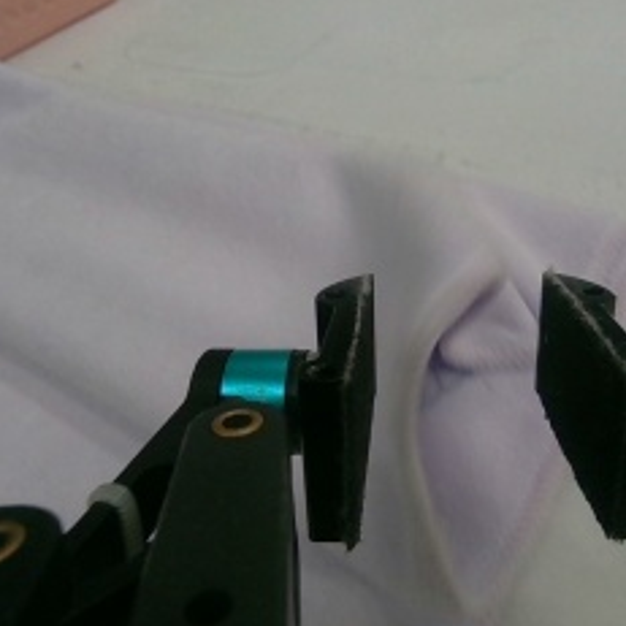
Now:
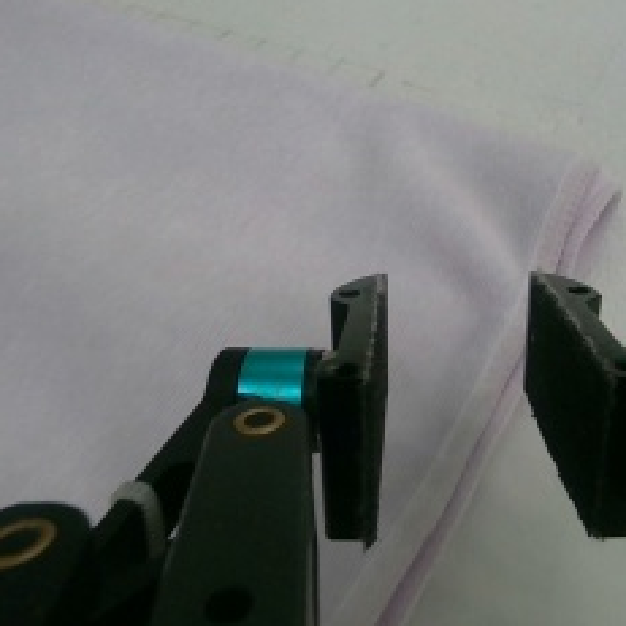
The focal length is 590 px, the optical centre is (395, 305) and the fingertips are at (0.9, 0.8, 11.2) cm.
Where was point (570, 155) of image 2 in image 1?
[612, 215]
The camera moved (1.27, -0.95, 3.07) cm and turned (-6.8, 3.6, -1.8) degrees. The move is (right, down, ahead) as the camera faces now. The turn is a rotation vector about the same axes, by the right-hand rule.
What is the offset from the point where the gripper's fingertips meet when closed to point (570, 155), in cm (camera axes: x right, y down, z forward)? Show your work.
Match in image 1: (612, 215)
Lens distortion: small
With the camera's turn undone = (612, 215) rotated by (6.8, -3.6, 1.8) degrees = (579, 151)
Disparity in x = 579 - 570 = 9 px, too small to triangulate
Depth ≈ 19.3 cm
Right of the camera = (x - centre x) × depth / focal length = (570 - 395) × 19.3 / 590 = 5.7 cm
Down from the camera = (y - centre y) × depth / focal length = (155 - 305) × 19.3 / 590 = -4.9 cm
From the fingertips = (right, down, depth) - fingertips = (5.7, -4.9, 19.3) - (0.9, 0.8, 11.2) = (4.8, -5.7, 8.1) cm
Between the fingers? no
